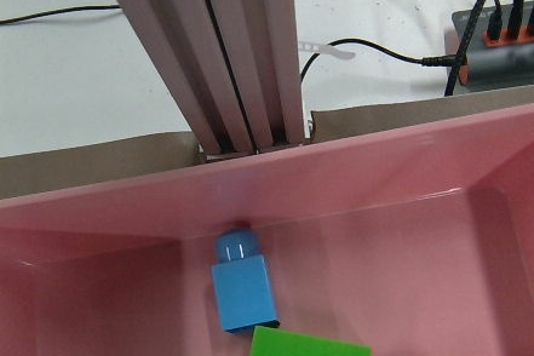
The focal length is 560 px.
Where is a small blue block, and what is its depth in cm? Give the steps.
Location: (240, 274)
Edges: (231, 232), (250, 327)
Size in the image = √((250 - 231)² + (327 - 232)²) = 97 px
Actual size ≈ 5.9 cm
Distance from the camera = focal length · actual size / size in the image = 560 · 5.9 / 97 = 34.1 cm
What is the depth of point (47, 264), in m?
0.368
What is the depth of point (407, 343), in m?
0.327
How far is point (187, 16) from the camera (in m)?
0.206
